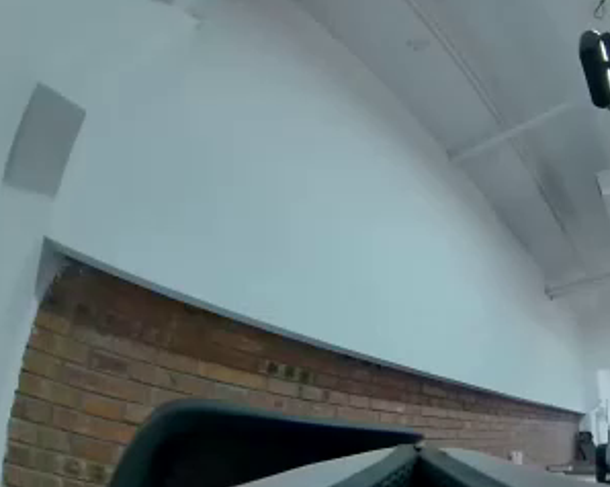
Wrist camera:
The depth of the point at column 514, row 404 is 191 cm.
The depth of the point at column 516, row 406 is 192 cm.
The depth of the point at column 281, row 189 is 125 cm.
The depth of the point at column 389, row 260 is 149 cm.
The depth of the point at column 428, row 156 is 208 cm.
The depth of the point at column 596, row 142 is 175 cm.
